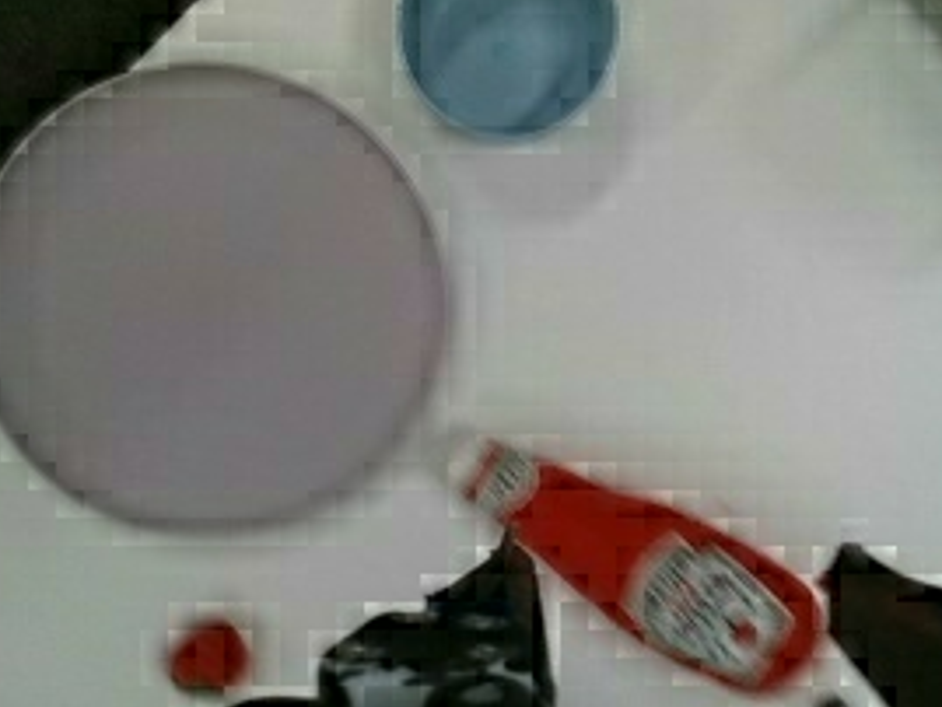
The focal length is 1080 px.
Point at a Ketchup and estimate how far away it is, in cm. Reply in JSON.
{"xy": [597, 540], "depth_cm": 53.4}
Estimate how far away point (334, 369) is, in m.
0.565
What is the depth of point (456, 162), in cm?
57.3
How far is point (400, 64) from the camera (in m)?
0.571
